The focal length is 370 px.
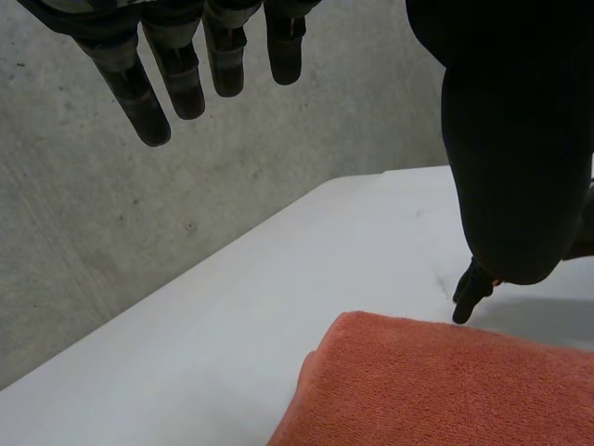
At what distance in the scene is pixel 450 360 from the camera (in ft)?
0.929

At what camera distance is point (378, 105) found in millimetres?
1173

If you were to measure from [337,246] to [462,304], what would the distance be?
0.976 ft

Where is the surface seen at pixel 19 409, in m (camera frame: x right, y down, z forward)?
(-0.364, 0.240, 0.474)

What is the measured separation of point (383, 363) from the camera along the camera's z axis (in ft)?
0.982

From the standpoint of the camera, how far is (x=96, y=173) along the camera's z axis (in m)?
0.623

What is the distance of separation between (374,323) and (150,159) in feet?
1.754

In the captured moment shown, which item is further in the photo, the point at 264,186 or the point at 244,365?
the point at 264,186

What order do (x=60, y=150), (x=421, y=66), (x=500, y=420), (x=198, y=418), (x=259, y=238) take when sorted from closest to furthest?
(x=500, y=420), (x=198, y=418), (x=60, y=150), (x=259, y=238), (x=421, y=66)

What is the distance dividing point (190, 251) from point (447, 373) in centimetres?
58.3

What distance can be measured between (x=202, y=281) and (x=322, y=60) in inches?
27.06

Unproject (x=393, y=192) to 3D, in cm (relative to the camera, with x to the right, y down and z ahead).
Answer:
(19.4, -6.7, 73.7)

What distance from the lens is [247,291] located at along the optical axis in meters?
0.560

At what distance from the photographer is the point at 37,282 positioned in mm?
570

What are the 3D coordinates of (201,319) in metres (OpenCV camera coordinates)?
(-0.139, 0.135, 0.527)

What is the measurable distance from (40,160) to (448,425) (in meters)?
0.646

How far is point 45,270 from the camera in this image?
0.577 meters

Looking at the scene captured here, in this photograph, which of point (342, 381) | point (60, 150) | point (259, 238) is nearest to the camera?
point (342, 381)

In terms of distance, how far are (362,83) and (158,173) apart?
709 millimetres

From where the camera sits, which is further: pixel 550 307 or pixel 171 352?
pixel 171 352

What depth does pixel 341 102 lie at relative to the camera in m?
1.049

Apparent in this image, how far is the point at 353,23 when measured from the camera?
3.508ft

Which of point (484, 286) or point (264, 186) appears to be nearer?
point (484, 286)
